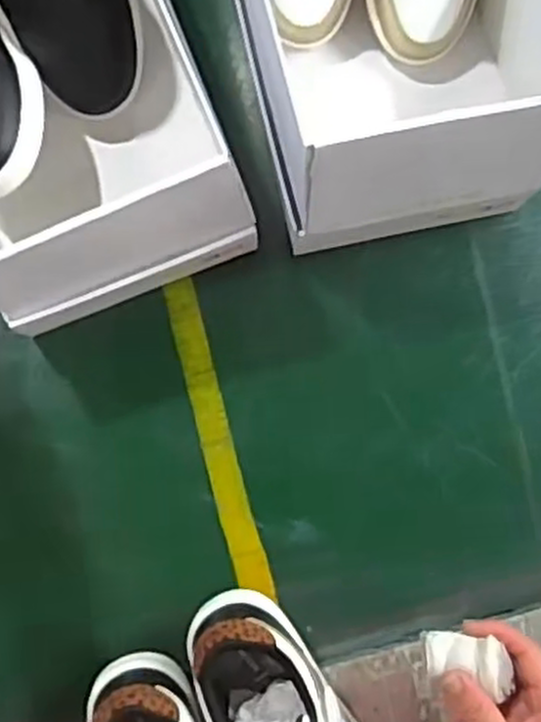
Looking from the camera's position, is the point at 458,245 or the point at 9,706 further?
the point at 458,245

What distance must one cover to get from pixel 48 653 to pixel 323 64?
486mm

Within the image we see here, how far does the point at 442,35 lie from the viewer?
0.588 m

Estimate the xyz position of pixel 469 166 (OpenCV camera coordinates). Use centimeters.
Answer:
(13.4, -12.7, 53.5)

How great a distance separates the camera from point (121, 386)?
1.977 ft

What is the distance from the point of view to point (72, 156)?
593 mm

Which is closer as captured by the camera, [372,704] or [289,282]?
[372,704]

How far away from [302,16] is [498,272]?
239 mm

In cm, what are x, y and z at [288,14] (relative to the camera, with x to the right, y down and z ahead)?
(1.5, -23.9, 58.4)

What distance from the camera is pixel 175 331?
1.995 feet

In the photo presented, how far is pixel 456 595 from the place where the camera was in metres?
0.589

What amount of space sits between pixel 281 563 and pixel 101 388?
0.627ft

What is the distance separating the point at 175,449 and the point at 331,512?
12.9cm

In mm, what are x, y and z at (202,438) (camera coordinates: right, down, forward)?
(-51, 62, 596)

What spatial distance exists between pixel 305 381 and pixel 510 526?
0.203m

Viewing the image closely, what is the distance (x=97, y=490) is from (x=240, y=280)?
0.195m

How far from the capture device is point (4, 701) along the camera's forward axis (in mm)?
566

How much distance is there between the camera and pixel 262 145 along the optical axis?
60.5 cm

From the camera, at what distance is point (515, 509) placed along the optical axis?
60.6 centimetres

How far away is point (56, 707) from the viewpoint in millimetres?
567
